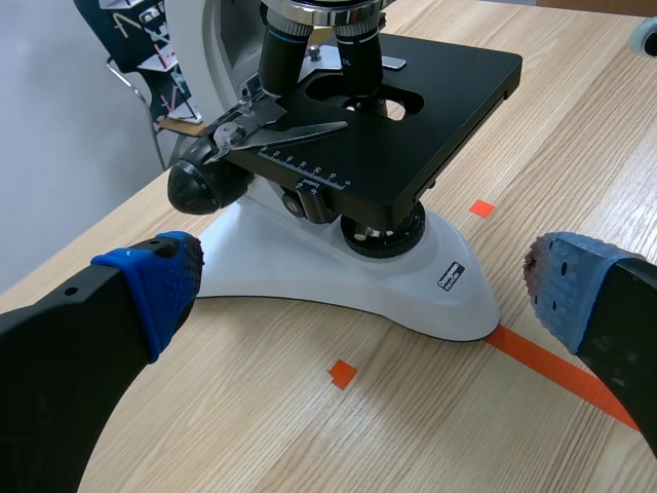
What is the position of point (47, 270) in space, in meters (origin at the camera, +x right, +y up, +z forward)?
(-0.344, -0.020, 0.483)

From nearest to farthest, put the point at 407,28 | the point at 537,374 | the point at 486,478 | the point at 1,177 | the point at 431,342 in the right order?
the point at 486,478, the point at 537,374, the point at 431,342, the point at 407,28, the point at 1,177

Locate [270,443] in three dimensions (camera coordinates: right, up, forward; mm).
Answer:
(-47, -144, 305)

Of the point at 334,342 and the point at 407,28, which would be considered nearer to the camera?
the point at 334,342

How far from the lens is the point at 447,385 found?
30.6 centimetres

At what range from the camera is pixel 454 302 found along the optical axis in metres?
0.291

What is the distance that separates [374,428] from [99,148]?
4.376ft

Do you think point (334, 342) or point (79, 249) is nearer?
point (334, 342)

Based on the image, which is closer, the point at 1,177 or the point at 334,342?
the point at 334,342

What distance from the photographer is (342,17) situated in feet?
0.629

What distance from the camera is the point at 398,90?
0.760 ft

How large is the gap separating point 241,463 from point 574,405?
0.800ft

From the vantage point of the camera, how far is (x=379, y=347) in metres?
0.336

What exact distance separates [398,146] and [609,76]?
45.6cm

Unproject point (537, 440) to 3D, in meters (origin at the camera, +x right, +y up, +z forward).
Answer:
(0.139, -0.127, 0.271)

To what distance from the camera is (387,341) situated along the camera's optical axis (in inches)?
13.28

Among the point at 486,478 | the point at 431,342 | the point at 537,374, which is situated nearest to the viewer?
the point at 486,478

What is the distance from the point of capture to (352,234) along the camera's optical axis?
0.306 meters

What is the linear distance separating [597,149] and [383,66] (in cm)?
30.7

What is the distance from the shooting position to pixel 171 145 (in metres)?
1.399

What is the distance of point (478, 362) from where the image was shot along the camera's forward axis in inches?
12.27

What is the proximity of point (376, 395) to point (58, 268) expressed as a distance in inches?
16.25

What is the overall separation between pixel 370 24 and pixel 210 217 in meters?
0.325
